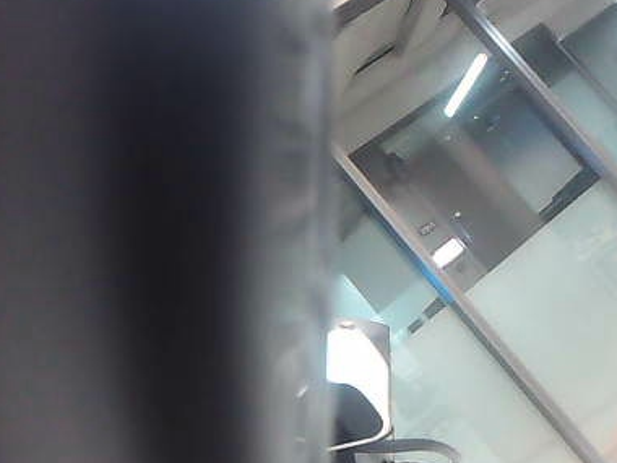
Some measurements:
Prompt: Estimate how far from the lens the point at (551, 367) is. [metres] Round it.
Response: 3.0 meters

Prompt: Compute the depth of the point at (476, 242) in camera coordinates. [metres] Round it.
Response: 3.1 meters

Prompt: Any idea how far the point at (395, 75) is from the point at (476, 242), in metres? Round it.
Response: 0.8 meters

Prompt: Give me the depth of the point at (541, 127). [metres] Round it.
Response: 3.3 meters

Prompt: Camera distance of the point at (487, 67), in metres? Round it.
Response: 3.4 meters

